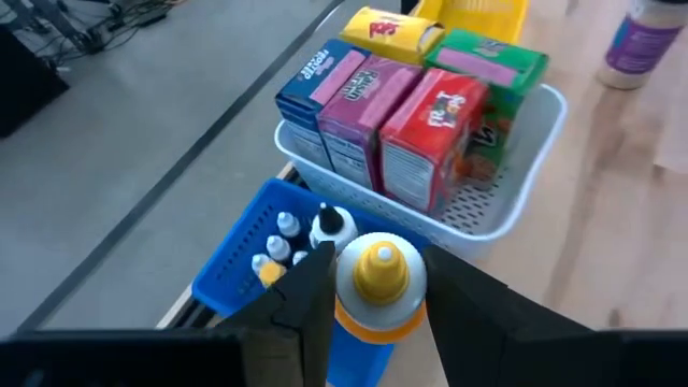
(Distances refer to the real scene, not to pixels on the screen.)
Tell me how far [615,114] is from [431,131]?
0.842 feet

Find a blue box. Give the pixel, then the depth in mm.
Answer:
[317, 87], 244 mm

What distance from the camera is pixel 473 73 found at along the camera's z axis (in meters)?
0.229

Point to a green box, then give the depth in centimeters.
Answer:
(489, 59), 22.9 centimeters

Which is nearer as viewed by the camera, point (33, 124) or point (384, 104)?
point (384, 104)

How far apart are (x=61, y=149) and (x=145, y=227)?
0.807 meters

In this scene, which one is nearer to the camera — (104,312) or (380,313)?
(380,313)

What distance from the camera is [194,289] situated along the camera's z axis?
257 millimetres

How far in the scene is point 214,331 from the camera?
3.6 centimetres

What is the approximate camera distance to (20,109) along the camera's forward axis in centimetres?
189.3

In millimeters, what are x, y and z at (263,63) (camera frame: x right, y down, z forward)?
(-441, -707, 1843)

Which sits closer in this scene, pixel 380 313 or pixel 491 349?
pixel 491 349

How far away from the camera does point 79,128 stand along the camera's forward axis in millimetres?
1826

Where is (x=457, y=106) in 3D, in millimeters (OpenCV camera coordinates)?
(68, -56, 214)

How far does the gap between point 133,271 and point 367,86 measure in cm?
140.8

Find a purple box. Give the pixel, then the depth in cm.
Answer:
[360,113], 22.5 cm

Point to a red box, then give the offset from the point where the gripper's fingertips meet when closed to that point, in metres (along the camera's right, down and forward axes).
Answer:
[431,140], offset (0.040, -0.053, 0.098)

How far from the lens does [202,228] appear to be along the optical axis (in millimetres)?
1364

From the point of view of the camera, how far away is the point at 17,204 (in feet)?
5.270

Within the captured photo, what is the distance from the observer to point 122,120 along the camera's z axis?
180.2cm

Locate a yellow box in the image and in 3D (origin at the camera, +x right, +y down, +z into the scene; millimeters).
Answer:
(388, 31), at (31, -124, 260)

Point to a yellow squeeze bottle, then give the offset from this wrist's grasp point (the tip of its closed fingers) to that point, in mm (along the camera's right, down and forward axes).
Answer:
[375,296], offset (-2, 8, -15)

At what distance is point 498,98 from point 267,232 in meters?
0.210
